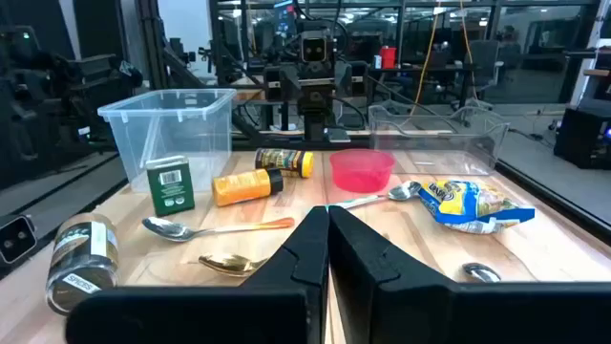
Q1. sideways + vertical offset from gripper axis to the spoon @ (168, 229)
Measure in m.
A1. 0.190 m to the left; 0.157 m down

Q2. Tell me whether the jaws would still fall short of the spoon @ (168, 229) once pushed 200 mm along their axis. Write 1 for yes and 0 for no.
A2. 1

